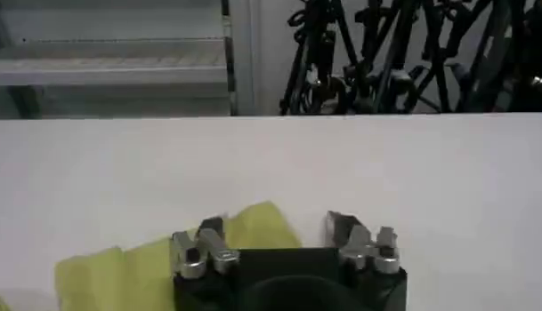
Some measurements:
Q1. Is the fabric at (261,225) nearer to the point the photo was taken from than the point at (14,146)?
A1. Yes

